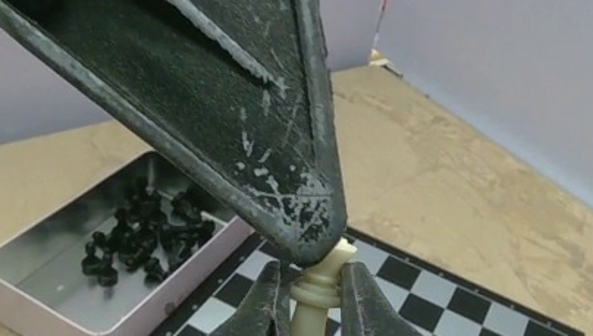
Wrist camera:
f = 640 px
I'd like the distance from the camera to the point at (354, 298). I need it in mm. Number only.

115

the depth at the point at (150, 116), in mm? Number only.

123

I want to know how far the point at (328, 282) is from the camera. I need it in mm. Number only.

138

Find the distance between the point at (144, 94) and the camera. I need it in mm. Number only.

124

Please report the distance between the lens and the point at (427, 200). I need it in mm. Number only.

648

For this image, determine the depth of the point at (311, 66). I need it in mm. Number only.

124

